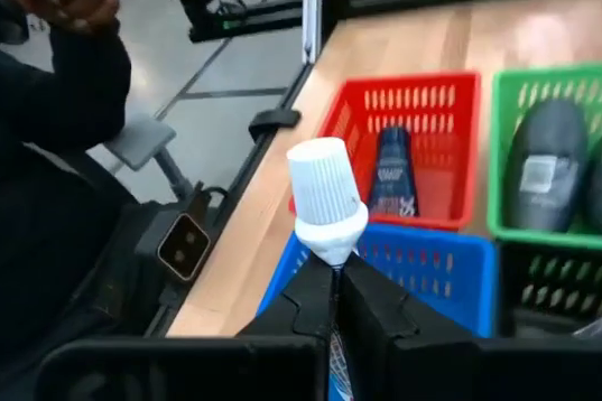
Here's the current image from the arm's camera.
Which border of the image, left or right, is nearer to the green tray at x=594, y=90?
right
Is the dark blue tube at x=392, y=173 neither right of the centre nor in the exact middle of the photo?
no
